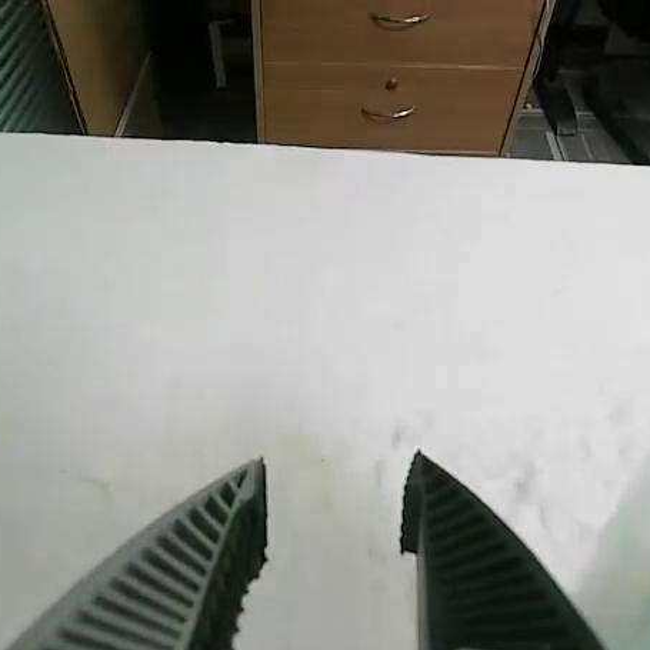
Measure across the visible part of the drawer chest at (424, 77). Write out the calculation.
Physical size ≈ 54.8 cm
Opposite edges: (256, 77), (530, 77)
Size in the image = 530 - 256 = 274 px
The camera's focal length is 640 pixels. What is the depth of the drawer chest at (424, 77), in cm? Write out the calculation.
Distance = focal length × physical size / size in the image = 640 × 54.8 / 274 = 128.0 cm
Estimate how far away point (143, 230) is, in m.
0.457
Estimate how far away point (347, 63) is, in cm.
125.2
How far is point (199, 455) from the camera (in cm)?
34.3
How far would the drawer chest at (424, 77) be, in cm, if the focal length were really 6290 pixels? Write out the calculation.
Distance = focal length × physical size / size in the image = 6290 × 54.8 / 274 = 1258.0 cm
